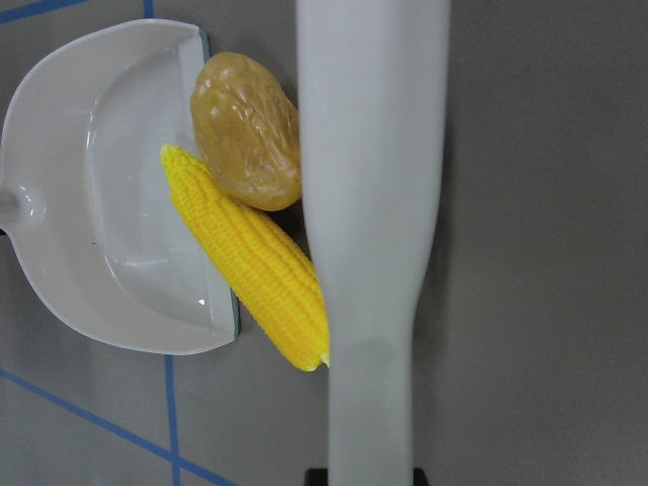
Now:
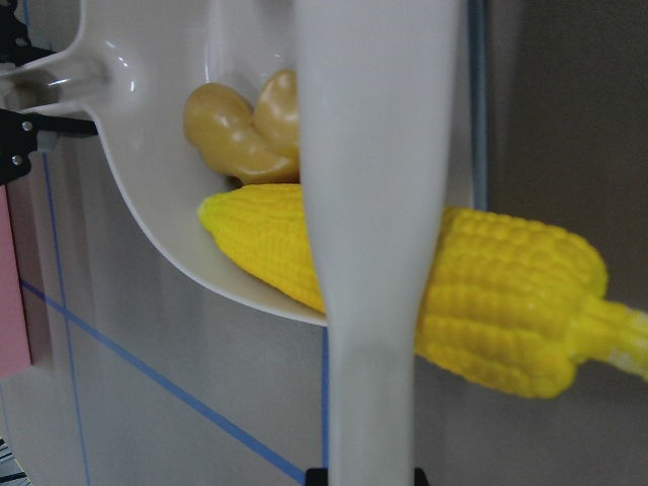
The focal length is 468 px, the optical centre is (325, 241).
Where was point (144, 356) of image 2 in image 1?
[45, 386]
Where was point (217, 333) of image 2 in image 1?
[100, 363]
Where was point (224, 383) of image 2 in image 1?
[106, 397]
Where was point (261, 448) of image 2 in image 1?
[134, 438]
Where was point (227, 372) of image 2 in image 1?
[108, 389]
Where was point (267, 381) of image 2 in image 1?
[135, 391]
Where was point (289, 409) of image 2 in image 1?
[149, 408]
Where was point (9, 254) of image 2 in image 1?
out of view
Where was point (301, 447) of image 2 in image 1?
[158, 432]
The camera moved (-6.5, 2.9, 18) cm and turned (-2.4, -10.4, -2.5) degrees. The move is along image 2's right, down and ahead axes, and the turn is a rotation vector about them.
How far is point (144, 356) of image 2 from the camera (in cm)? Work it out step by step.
Same point in image 1: (45, 386)
Lens distortion: small
Without the rotation = (45, 386) rotated by (2.4, 10.4, 2.5) degrees = (147, 344)
Parallax in y = 344 - 356 = -12 px
Pixels from centre = 344 - 241 = 103 px
Depth = (focal length * move down - pixels from centre * move ahead) / parallax = (468 * 2.9 - 103 * 18) / (-12) = (1357.2 - 1854) / (-12) = -496.8 / (-12) = 41.4 cm
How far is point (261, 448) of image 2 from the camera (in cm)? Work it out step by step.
Same point in image 1: (134, 438)
Lens distortion: small
Without the rotation = (134, 438) rotated by (2.4, 10.4, 2.5) degrees = (222, 399)
Parallax in y = 399 - 448 = -49 px
Pixels from centre = 399 - 241 = 158 px
Depth = (focal length * move down - pixels from centre * move ahead) / parallax = (468 * 2.9 - 158 * 18) / (-49) = (1357.2 - 2844) / (-49) = -1486.8 / (-49) = 30.3 cm
